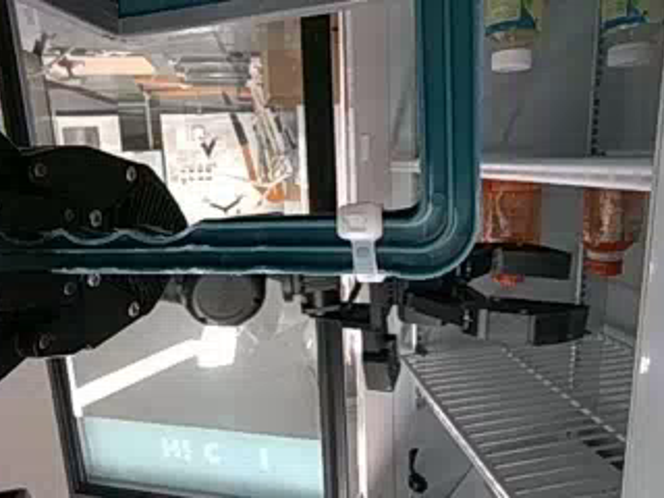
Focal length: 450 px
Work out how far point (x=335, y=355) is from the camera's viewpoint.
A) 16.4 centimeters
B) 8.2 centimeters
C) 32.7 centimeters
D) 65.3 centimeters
D
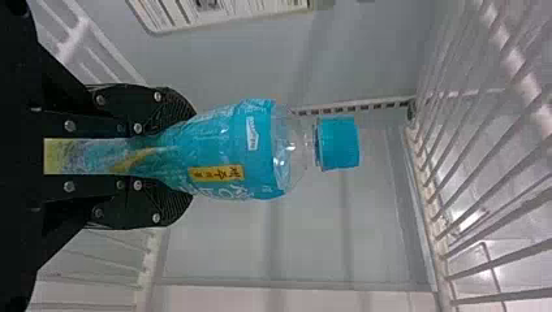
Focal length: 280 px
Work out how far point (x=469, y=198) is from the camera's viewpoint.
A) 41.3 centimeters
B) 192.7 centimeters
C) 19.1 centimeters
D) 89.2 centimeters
C
